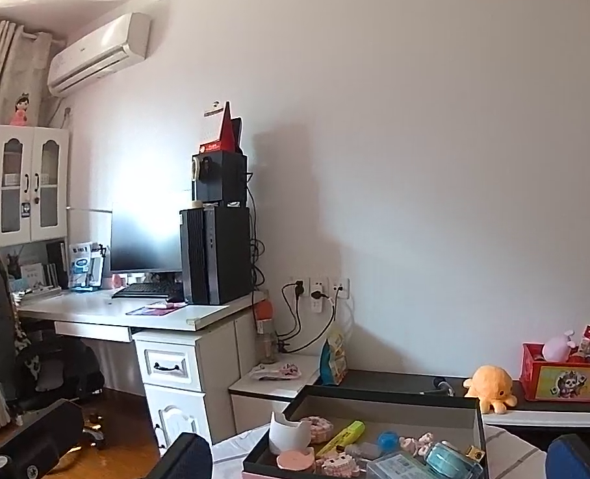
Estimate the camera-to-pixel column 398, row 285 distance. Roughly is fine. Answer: Somewhere near 1.6 m.
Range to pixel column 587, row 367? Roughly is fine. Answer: Roughly 1.1 m from the viewpoint.
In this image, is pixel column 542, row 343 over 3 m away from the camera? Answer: no
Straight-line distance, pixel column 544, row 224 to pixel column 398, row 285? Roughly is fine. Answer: They're about 0.6 m apart.
